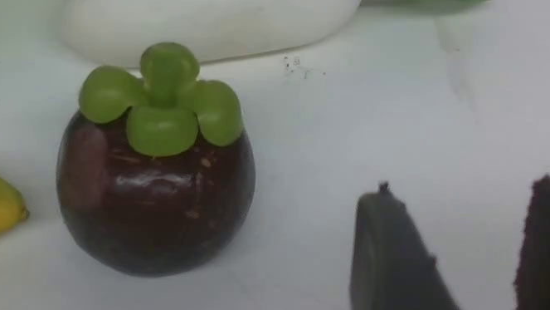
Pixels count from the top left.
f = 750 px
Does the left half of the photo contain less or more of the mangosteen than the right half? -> more
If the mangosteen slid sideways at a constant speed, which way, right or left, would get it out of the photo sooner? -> left
